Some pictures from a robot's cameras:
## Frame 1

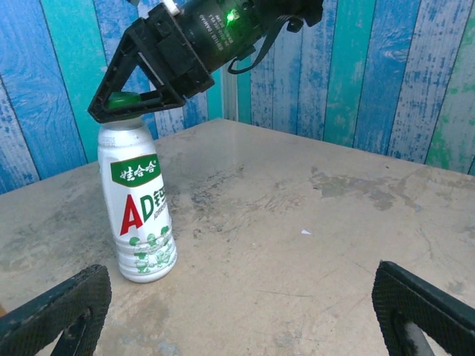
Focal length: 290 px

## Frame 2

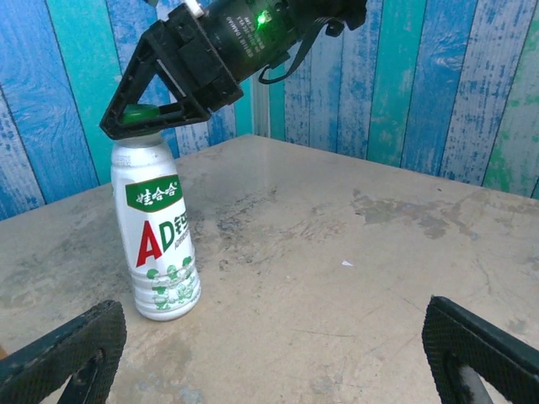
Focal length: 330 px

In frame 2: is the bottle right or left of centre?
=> left
